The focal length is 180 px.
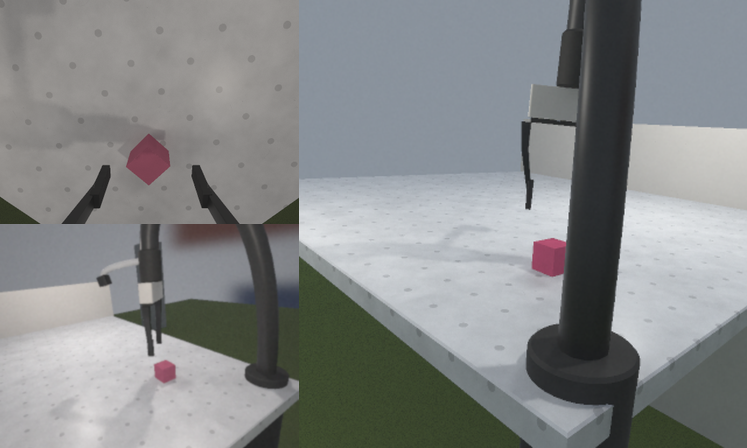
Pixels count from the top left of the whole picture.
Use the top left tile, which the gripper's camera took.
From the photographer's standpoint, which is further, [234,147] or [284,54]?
[234,147]

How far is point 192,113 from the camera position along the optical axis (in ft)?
0.810

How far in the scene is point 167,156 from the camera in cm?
24.8

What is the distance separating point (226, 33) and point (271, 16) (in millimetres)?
54

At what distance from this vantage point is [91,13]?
0.709ft

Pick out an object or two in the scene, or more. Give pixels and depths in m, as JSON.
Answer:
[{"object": "block", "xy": [148, 159], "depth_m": 0.227}]

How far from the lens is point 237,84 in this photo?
0.761 feet

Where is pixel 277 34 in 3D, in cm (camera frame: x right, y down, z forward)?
(15.3, -9.4, 21.2)

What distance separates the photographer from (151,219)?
30.4 centimetres

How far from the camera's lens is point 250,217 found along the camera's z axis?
0.961 ft

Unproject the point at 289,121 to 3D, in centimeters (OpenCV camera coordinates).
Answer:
(18.9, 1.2, 24.3)

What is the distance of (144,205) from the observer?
0.296 meters

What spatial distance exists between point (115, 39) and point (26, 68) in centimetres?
12.4

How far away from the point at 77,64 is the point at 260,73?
23.3 cm

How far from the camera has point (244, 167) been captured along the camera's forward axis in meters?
0.267

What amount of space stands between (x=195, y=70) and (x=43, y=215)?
33.1cm
